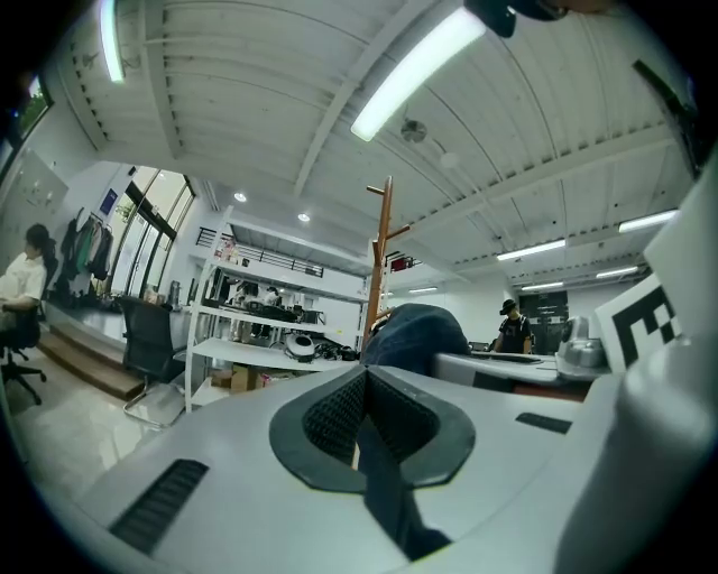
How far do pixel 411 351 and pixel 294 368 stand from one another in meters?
1.523

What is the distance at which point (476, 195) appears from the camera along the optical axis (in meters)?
1.691

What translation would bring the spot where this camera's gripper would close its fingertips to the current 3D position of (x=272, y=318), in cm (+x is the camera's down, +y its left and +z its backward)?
(27.2, 88.2, -143.3)

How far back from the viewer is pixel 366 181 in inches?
74.69

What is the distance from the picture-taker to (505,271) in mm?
3632

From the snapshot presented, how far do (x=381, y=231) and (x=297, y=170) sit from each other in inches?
77.46

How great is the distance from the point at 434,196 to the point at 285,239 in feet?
6.183

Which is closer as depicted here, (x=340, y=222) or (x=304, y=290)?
(x=304, y=290)

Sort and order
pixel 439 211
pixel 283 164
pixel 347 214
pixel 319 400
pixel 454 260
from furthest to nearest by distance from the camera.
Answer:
pixel 454 260 > pixel 347 214 > pixel 439 211 > pixel 283 164 > pixel 319 400

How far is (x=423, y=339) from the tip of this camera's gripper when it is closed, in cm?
5.6

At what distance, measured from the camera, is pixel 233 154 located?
4.775 ft

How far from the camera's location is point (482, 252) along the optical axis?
3008 mm

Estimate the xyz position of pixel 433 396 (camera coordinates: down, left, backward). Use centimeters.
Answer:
(5.1, -3.4, -6.6)

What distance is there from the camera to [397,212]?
7.913ft

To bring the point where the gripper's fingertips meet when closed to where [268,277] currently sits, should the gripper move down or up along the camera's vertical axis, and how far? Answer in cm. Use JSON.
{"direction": "up", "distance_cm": 13.5}

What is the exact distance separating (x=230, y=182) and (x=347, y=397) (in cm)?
268.6

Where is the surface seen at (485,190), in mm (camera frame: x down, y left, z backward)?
(-1151, -1487, -1581)

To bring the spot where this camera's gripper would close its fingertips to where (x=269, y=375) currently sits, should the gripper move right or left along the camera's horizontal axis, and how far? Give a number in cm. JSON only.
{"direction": "left", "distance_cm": 83.1}

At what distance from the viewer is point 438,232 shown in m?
2.724

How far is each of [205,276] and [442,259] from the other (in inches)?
159.59

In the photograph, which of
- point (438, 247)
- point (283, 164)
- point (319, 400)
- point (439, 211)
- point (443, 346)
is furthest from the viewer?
point (438, 247)

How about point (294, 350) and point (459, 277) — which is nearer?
point (294, 350)

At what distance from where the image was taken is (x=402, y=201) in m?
2.158

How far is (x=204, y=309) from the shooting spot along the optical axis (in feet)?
3.560

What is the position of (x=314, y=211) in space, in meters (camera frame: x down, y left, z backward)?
(-1.085, 0.662, -2.277)

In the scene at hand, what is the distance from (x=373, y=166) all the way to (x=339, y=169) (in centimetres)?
40.5

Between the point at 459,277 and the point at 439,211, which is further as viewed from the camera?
the point at 459,277
